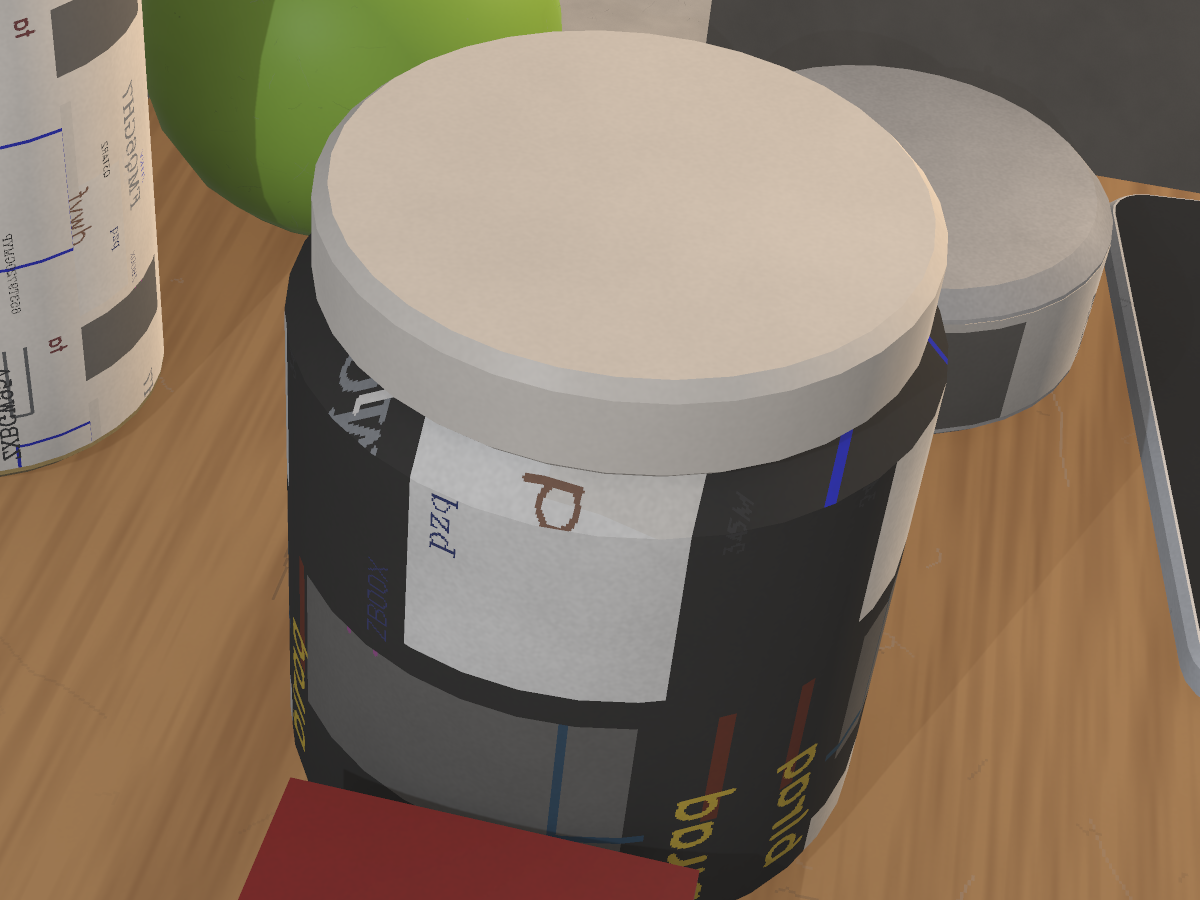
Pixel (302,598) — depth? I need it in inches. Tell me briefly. 12 in from the camera.
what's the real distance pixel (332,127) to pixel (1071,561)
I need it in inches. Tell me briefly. ~6 in
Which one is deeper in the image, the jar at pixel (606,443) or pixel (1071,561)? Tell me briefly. Farther: pixel (1071,561)
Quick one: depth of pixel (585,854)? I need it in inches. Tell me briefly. 11 in from the camera.
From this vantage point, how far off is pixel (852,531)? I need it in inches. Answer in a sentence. The depth is 10 in.
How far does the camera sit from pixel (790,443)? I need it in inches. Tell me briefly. 10 in, roughly.
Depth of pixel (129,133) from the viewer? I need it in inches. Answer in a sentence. I'd estimate 14 in.
